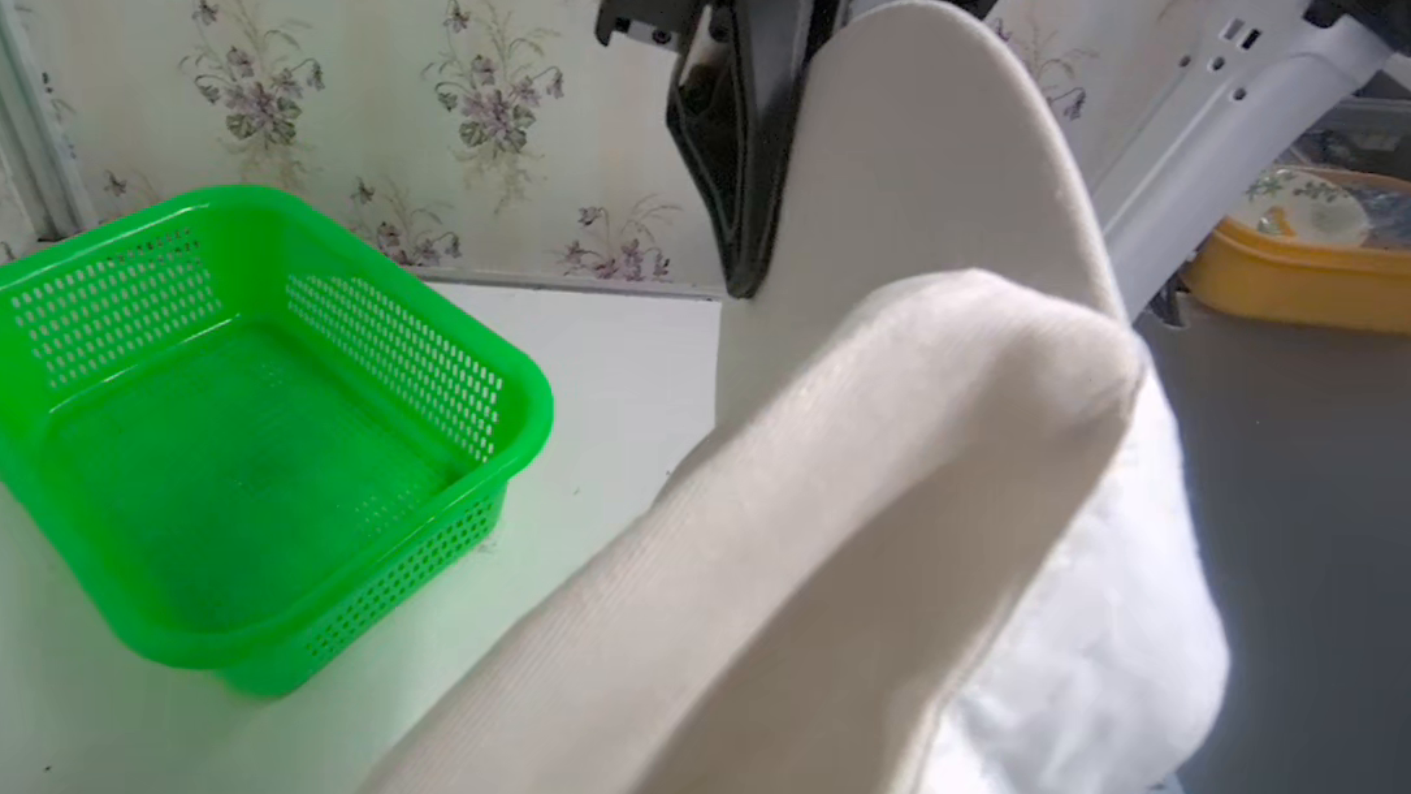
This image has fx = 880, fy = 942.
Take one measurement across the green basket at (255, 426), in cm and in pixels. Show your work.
True size: about 26.1 cm
Edges: (55, 543), (400, 269)
Apparent size = sqrt((400 - 55)^2 + (543 - 269)^2) = 441 px
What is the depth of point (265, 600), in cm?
53.5
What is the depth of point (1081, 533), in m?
0.092
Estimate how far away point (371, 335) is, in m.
0.642
